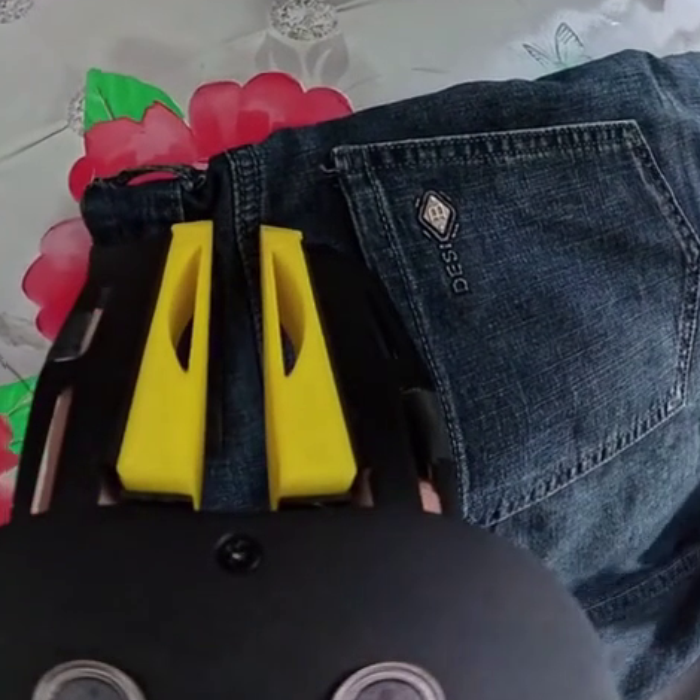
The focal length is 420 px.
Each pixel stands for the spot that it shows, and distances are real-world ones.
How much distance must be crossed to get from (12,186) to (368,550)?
22.9 centimetres

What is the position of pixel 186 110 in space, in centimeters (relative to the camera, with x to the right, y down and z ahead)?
(-7.6, -11.3, 16.6)

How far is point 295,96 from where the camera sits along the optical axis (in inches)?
6.80

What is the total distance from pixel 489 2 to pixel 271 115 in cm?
15.3

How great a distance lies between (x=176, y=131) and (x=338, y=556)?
0.617 ft

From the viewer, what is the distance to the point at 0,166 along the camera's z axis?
0.15 m

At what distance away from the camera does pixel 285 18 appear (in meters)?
0.17

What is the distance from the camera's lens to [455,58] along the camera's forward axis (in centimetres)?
18.3

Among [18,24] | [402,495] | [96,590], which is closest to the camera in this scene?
[96,590]

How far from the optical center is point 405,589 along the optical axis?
5.6 cm

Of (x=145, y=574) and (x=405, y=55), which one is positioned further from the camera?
(x=405, y=55)

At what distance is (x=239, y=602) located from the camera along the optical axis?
0.166 ft

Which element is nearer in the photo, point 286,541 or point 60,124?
point 286,541

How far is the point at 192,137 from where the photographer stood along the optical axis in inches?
6.60

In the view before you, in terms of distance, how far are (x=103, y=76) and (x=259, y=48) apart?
0.09 metres

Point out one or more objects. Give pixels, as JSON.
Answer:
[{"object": "jeans", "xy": [571, 306]}]

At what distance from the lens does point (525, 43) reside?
0.19 metres

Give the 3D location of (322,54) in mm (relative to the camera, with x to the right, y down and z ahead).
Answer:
(-8, -144, 173)
